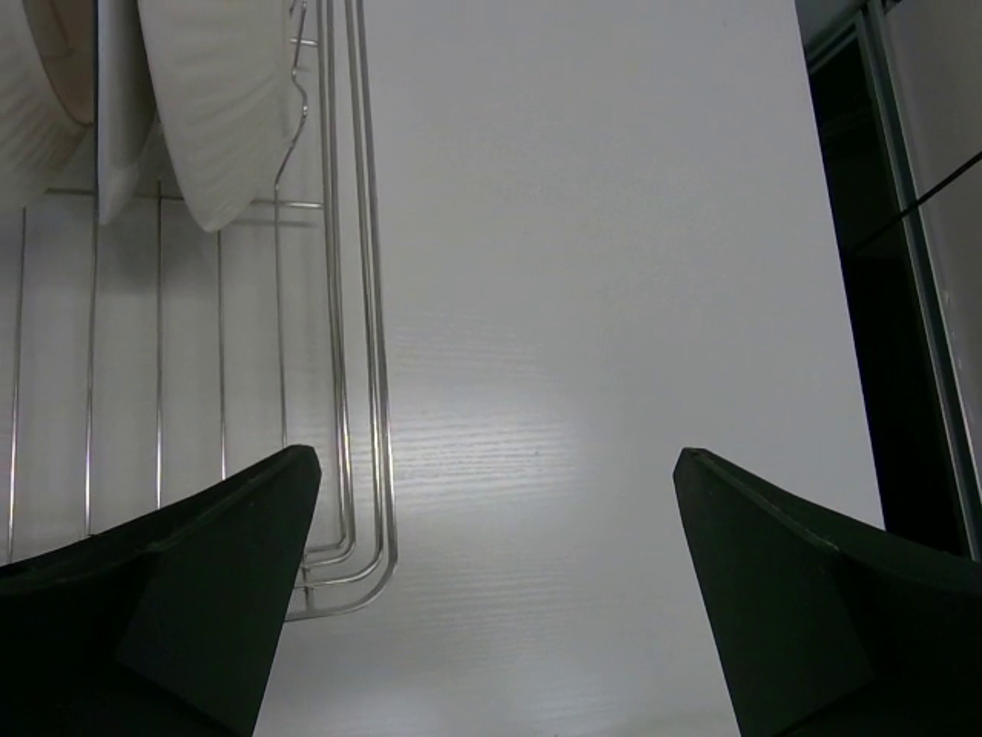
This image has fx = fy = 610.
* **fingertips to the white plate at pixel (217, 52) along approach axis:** 13.7 centimetres
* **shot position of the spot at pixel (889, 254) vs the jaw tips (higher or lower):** higher
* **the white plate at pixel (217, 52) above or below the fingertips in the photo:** above
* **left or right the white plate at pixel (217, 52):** left
